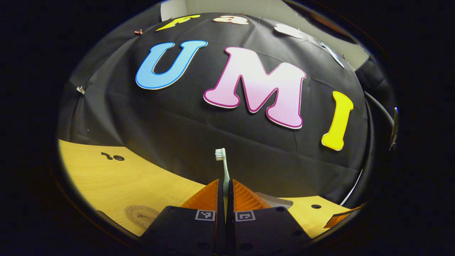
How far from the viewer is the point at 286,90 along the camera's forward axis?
1.127 feet

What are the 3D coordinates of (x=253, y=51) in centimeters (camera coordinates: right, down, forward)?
(10.7, -36.8, 34.9)

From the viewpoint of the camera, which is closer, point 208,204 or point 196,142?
point 208,204

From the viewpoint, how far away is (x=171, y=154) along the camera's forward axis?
38.9 cm

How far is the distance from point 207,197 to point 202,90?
1.160 feet

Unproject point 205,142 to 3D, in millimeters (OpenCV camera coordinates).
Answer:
(-73, 44, 370)

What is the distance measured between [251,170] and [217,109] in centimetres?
26.3

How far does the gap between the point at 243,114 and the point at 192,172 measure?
11.98 inches

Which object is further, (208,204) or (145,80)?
(145,80)

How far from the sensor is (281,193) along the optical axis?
0.36m

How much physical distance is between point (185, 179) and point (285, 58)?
71.7 centimetres

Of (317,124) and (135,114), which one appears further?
(135,114)

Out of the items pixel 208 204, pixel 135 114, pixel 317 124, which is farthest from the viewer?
pixel 135 114

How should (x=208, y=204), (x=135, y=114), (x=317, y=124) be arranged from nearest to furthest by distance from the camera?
1. (x=208, y=204)
2. (x=317, y=124)
3. (x=135, y=114)

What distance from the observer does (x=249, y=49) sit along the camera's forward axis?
350 millimetres

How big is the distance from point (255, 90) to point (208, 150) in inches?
10.79

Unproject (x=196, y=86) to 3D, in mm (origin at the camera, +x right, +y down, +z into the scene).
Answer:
(-106, -170, 355)

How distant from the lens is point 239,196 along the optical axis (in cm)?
9.6

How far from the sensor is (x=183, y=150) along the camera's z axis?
0.38 metres

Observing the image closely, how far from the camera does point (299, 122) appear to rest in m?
0.34

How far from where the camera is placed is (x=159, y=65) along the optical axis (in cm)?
34.7

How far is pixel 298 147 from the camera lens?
0.34 metres

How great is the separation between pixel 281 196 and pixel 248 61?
24.48 inches
